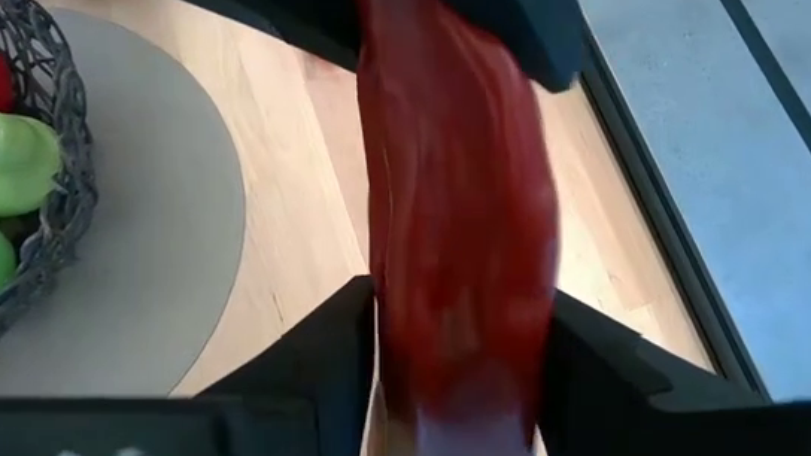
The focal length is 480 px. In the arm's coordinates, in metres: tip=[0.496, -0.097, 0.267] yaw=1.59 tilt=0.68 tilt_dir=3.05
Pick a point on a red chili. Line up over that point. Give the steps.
Red chili: pixel (465, 227)
Going straight down, the gripper lands at: (438, 300)
Error right in the picture: about -0.003 m
Error up in the picture: about 0.006 m
Picture right, in the arm's axes = (cos(yaw), sin(yaw)) = (cos(1.59), sin(1.59)) = (-0.019, 1.000)
Picture up, in the arm's axes = (-sin(yaw), cos(yaw)) = (-1.000, -0.019)
Move = error right * picture right + error up * picture up = -0.003 * (-0.019, 1.000) + 0.006 * (-1.000, -0.019) = (-0.006, -0.003) m
Goal = tip + move = (0.496, -0.097) + (-0.006, -0.003) = (0.490, -0.100) m
Distance to move = sqrt((-0.006)^2 + (-0.003)^2) = 0.007 m
Lined up before moving (within 0.02 m)? 0.007 < 0.02, so yes
